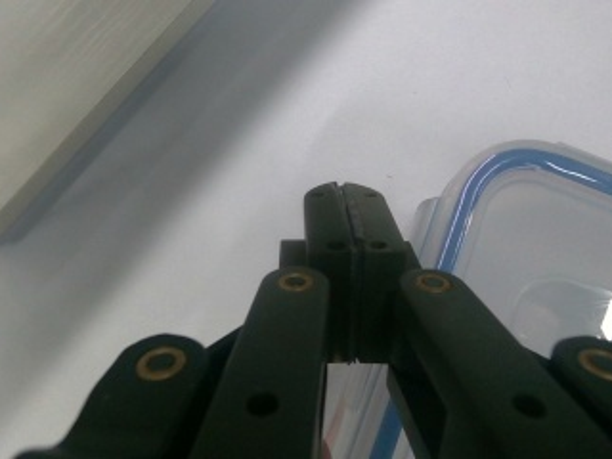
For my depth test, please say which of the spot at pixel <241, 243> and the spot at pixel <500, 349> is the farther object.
It's the spot at pixel <241, 243>.
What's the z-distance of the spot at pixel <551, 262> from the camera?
The spot at pixel <551, 262> sits about 0.156 metres away.
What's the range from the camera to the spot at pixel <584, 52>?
Its depth is about 0.166 metres.
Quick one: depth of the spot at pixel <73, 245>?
Roughly 0.151 metres from the viewpoint.
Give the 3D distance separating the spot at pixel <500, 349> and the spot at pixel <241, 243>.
I get 0.107 metres.
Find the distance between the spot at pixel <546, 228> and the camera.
The depth is 0.157 metres.
